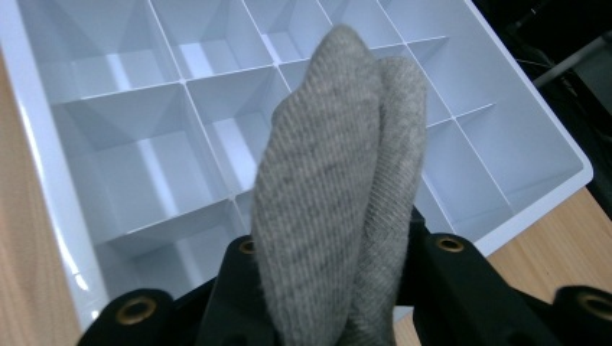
**Depth to the folded grey cloth located at (x=339, y=195), please. Report lengths in inches. Reply in plain English.**
Judging by eye, the folded grey cloth located at (x=339, y=195) is 2.2 in from the camera.

**Depth to the surface at (x=82, y=159), please. Report lengths in inches. Reply in plain English.**
Judging by eye, the surface at (x=82, y=159) is 6.0 in from the camera.

**Depth to the surface at (x=384, y=238), please. Report lengths in inches. Reply in plain English.**
Judging by eye, the surface at (x=384, y=238) is 2.7 in from the camera.

